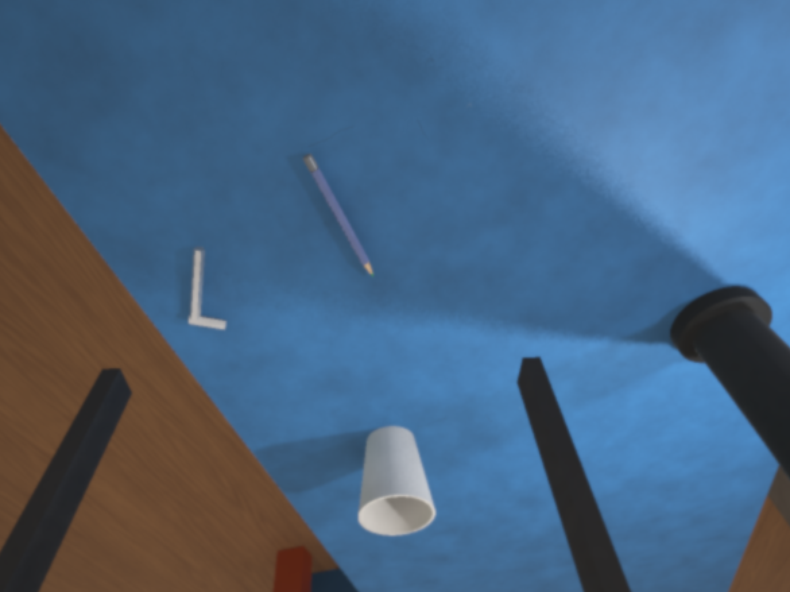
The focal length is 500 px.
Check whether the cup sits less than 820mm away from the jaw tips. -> yes
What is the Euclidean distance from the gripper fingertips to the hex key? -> approximately 354mm
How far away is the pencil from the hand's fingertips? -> approximately 294mm
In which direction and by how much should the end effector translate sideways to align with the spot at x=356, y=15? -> 7mm to the right
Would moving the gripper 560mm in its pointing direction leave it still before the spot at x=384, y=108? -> no
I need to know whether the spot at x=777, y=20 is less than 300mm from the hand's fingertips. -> no
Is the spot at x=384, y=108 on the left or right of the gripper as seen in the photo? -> right
